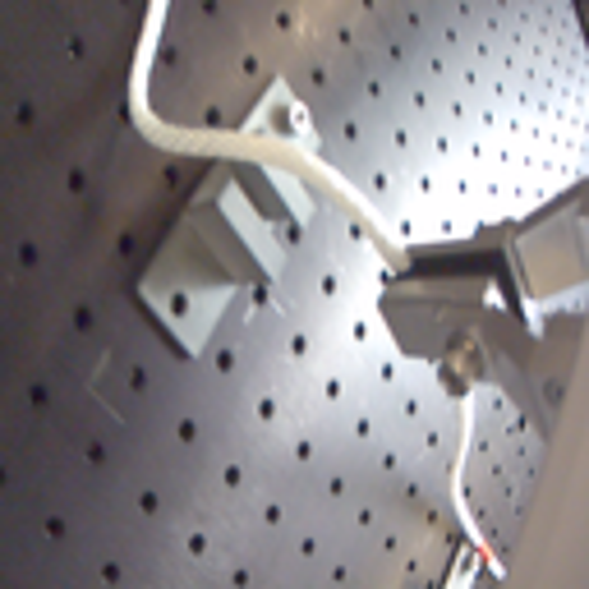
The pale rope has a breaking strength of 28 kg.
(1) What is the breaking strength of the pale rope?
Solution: 28 kg
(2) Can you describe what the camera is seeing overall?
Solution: A grey bracket-like fixture sits on a metal surface covered in rows of holes. A pale rope or cable runs over it to a dark gripper at the right. A thin white wire with a red mark near its end hangs below the gripper.
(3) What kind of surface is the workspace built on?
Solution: It is a metal surface with a regular grid of holes.
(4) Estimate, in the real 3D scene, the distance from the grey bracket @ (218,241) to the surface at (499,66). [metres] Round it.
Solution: Approximately 0.23 m.
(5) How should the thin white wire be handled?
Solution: Gently, without pulling or kinking it.
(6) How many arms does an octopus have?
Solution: Eight arms
